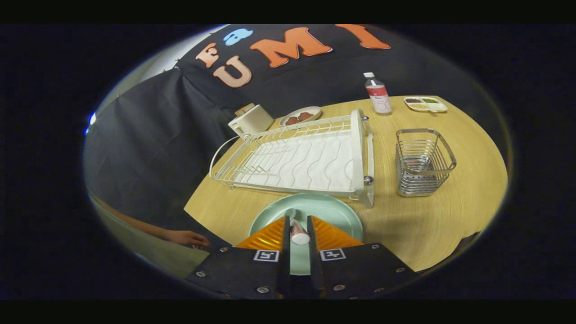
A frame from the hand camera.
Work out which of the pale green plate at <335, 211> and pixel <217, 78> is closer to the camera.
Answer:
The pale green plate at <335, 211>.
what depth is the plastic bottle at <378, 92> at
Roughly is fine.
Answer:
32 cm.
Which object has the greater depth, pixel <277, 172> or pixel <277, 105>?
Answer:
Pixel <277, 105>.
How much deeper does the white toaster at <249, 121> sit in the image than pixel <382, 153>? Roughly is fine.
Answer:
31 cm.
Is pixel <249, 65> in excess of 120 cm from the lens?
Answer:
No.
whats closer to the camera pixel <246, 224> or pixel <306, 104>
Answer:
Pixel <246, 224>.
